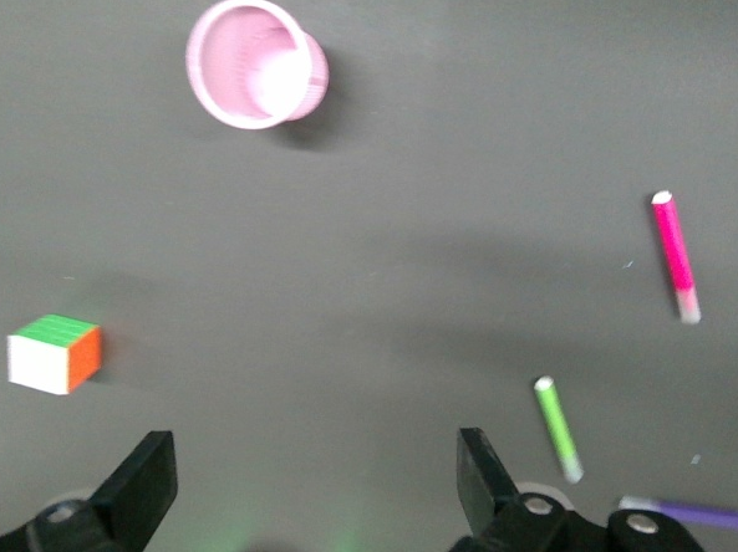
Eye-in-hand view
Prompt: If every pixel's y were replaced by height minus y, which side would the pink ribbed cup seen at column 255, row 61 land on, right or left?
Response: left

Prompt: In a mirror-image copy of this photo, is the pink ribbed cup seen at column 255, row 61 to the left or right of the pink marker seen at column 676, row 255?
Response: right

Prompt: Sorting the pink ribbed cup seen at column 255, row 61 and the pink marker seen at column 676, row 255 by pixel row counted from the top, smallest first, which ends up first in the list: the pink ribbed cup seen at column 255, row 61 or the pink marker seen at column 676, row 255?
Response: the pink ribbed cup

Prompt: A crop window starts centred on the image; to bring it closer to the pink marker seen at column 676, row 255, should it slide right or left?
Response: right

